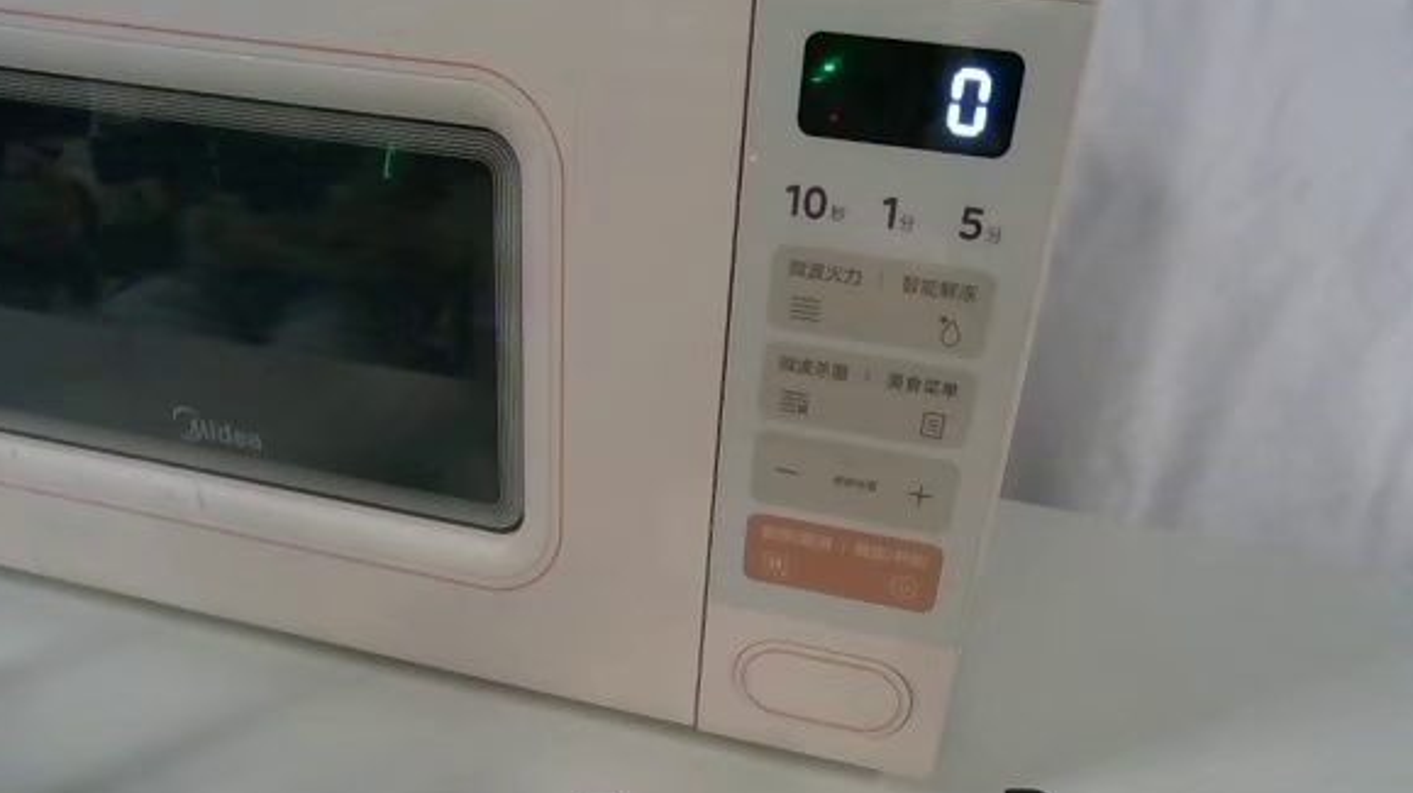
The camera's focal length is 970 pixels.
How long is the button at (801, 681) at its longest point, in mm?
Answer: about 57 millimeters
